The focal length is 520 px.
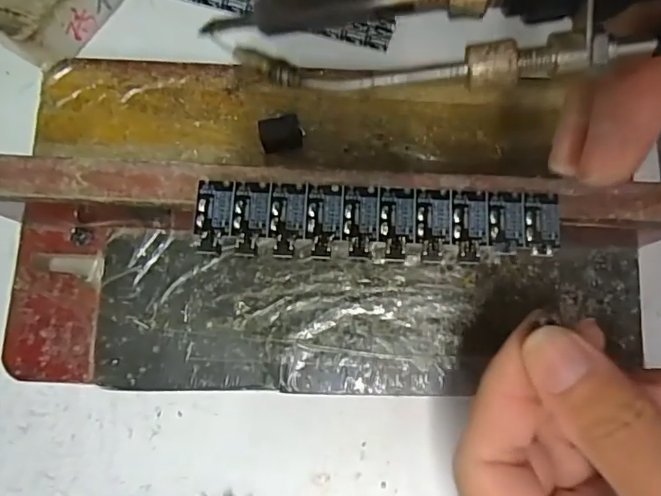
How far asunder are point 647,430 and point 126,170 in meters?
0.158

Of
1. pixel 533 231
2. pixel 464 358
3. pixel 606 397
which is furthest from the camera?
pixel 464 358

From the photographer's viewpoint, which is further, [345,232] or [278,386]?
[278,386]

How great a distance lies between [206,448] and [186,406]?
0.057ft

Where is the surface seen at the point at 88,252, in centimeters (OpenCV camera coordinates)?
(-9.1, 0.2, 20.3)

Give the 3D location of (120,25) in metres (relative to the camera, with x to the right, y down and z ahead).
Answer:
(-0.091, -0.097, 0.234)

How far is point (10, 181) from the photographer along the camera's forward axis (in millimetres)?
162

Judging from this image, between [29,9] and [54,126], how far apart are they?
0.046 m

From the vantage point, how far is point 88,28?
23.0 centimetres

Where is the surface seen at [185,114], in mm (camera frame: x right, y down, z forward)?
(-57, -53, 211)

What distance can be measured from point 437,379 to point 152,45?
7.27 inches

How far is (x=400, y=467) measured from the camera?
19.2 cm

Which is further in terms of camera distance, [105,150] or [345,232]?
[105,150]

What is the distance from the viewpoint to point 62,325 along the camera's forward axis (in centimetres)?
19.9

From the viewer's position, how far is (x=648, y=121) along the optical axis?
111 millimetres

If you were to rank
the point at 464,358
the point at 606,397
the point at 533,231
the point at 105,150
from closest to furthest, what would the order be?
the point at 606,397 → the point at 533,231 → the point at 464,358 → the point at 105,150

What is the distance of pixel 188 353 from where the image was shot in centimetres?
19.2

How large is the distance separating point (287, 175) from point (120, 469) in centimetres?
13.1

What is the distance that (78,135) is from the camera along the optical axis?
0.697ft

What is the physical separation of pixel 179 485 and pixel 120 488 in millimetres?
21

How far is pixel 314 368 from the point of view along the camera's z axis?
0.622 ft

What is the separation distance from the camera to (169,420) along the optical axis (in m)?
0.202

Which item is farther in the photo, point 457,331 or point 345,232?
point 457,331
